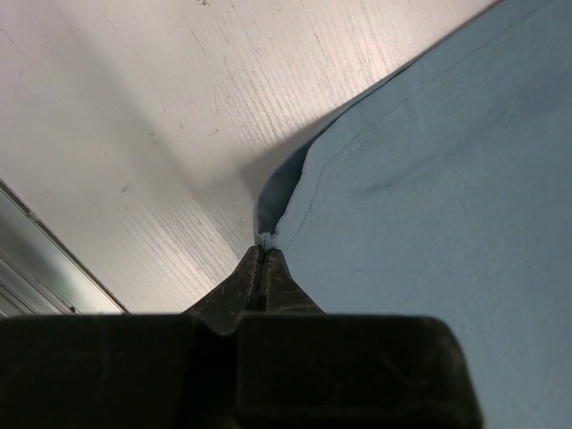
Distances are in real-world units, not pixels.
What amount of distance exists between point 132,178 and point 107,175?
0.01 m

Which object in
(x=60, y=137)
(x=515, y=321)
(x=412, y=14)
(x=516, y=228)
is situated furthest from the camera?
(x=515, y=321)

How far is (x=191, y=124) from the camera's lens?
19.0cm

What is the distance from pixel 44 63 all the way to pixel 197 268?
0.13 meters

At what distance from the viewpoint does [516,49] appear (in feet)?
0.74

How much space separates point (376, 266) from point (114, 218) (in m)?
0.18

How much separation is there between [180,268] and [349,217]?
4.48 inches

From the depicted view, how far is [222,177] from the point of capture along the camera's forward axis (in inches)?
8.04

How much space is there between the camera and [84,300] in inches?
8.16

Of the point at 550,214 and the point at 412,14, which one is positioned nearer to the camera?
the point at 412,14

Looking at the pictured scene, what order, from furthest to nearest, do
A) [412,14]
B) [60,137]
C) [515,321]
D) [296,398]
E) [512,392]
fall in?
[512,392] > [515,321] > [412,14] > [60,137] > [296,398]

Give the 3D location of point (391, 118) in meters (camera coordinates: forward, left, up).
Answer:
(0.219, -0.066, 0.059)

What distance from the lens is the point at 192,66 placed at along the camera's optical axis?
18.1 cm

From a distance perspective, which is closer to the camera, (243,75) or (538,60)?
(243,75)

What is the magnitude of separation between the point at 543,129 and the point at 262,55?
0.688ft

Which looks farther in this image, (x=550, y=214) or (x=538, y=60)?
(x=550, y=214)

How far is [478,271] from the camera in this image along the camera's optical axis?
28.4cm

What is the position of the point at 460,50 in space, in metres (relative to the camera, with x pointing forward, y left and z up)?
(0.217, -0.108, 0.101)

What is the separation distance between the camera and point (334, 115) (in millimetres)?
209

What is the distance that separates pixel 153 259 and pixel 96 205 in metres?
0.04

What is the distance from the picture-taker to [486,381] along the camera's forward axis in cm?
34.0

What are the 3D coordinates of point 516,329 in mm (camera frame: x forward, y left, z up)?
(321, -211, -105)

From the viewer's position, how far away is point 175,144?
191mm
